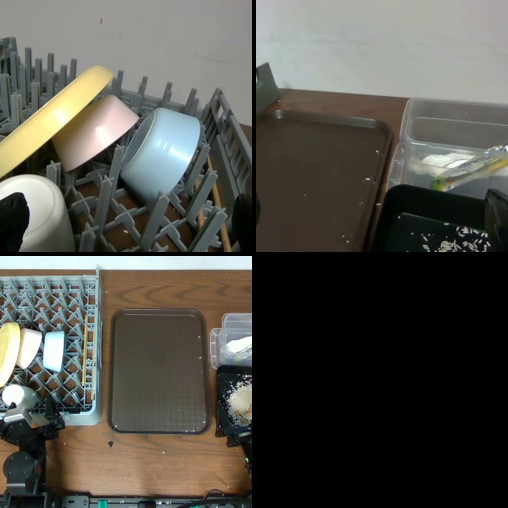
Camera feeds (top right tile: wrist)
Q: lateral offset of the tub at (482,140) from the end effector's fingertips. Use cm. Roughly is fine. Roughly 18 cm right.
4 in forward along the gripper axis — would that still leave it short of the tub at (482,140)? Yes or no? yes
